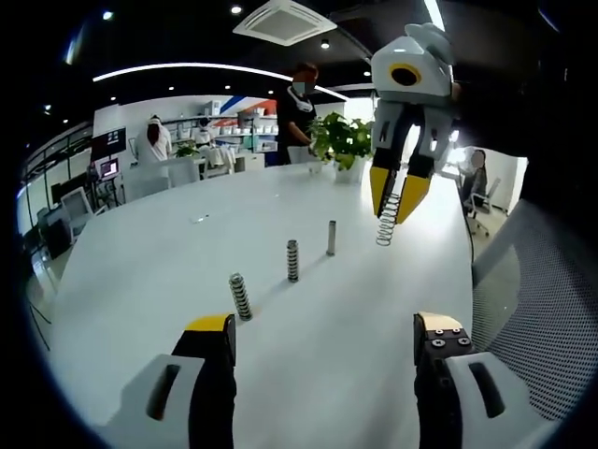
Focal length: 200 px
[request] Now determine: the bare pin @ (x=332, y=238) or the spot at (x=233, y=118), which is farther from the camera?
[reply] The spot at (x=233, y=118)
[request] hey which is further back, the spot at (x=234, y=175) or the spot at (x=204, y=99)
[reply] The spot at (x=204, y=99)
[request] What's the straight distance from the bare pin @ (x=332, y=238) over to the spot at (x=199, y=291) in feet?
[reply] 0.7ft
